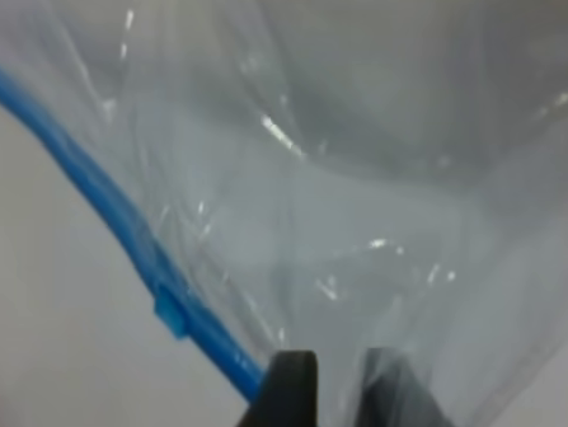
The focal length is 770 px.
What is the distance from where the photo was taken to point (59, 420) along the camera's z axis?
1.109ft

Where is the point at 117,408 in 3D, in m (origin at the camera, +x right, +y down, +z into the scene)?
(-0.062, 0.073, 0.295)

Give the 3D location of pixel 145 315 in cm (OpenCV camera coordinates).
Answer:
(-4.5, 3.4, 25.6)

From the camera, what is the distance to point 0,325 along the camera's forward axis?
348 mm

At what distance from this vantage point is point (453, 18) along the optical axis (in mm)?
141

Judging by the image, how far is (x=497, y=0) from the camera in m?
0.134

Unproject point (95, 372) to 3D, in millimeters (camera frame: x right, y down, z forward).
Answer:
(-71, 60, 298)

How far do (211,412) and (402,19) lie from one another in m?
0.148

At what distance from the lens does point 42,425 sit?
1.157 feet

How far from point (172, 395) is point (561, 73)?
177 mm

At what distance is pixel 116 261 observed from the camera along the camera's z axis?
258 mm

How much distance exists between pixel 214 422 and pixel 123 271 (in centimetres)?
5.7

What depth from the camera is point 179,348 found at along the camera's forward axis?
24.8cm

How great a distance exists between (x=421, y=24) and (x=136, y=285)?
14.2 centimetres

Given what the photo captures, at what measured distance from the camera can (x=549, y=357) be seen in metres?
0.149

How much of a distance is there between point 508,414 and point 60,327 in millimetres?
197

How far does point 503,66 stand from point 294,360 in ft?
0.217

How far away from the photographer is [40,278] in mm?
304
